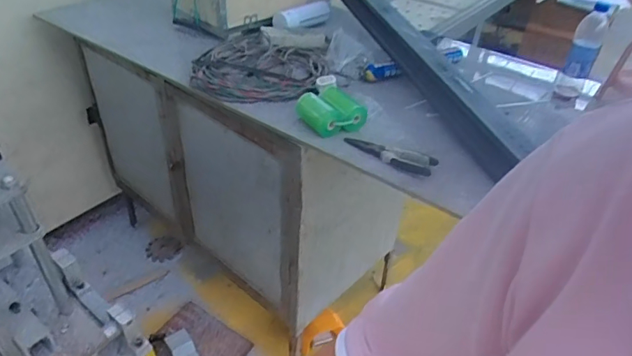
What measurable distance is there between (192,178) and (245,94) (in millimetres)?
458

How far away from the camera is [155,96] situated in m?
1.296

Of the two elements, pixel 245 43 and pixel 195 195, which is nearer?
pixel 245 43

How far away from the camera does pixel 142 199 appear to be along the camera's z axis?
1744 mm

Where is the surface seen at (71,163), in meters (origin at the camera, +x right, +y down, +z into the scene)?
(-1.003, -0.059, 1.963)

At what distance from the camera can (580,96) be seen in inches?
46.03

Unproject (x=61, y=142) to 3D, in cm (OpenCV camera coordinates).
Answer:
(-101.4, -14.3, 190.8)

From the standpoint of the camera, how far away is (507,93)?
109.6cm

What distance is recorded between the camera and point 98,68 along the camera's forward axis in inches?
56.79

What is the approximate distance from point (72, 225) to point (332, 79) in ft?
5.090

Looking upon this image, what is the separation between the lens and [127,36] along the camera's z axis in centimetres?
129.3

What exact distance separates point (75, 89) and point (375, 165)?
1351mm

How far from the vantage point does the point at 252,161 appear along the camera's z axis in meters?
1.179

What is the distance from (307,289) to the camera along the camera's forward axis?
1.400 meters

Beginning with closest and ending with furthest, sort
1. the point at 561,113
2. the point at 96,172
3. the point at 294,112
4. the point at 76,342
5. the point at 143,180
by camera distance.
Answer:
1. the point at 76,342
2. the point at 294,112
3. the point at 561,113
4. the point at 143,180
5. the point at 96,172

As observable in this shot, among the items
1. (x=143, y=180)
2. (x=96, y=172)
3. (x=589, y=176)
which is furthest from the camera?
(x=96, y=172)

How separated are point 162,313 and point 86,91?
888mm

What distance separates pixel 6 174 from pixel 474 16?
6.578ft

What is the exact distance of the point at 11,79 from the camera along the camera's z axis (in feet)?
5.729

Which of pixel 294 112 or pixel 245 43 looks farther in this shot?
pixel 245 43

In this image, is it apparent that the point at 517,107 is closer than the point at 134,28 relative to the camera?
Yes

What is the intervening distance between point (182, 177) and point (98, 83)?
16.24 inches

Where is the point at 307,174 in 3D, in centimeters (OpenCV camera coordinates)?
(-1.8, -0.7, 107.0)
